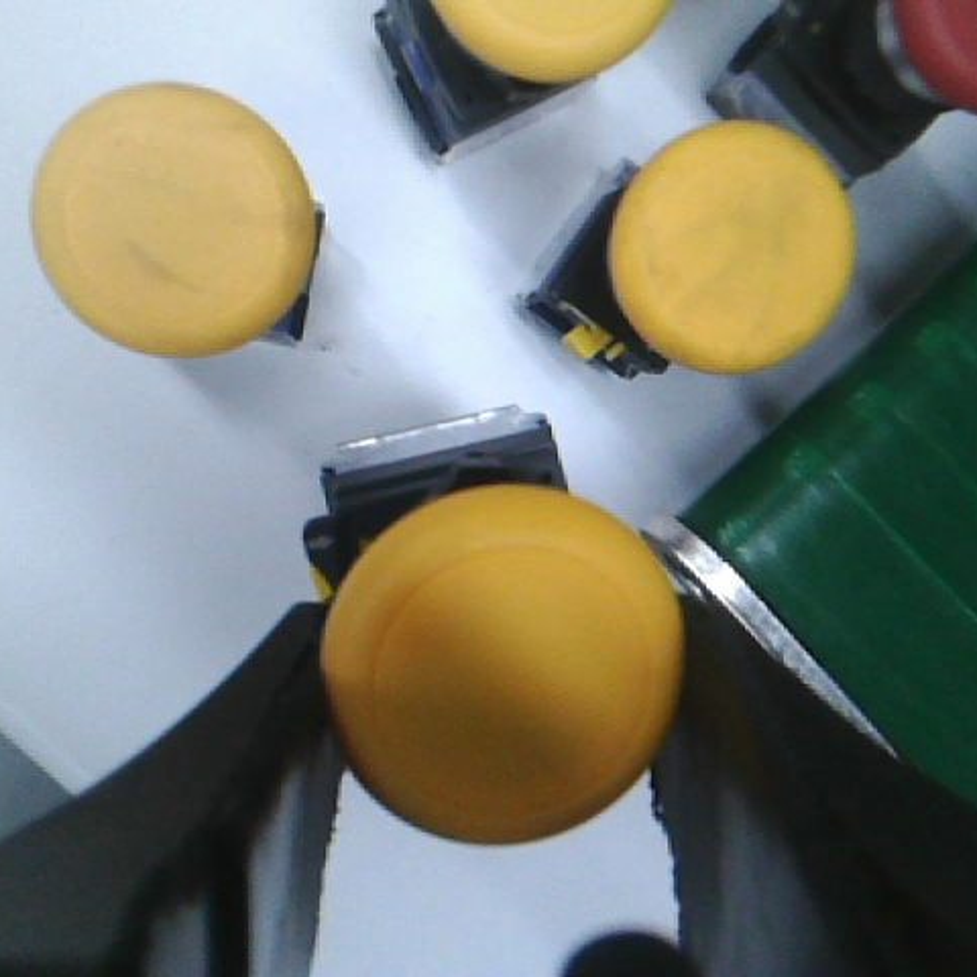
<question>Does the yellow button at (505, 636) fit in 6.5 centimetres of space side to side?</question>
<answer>yes</answer>
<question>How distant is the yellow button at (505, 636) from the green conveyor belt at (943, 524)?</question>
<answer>~9.4 centimetres</answer>
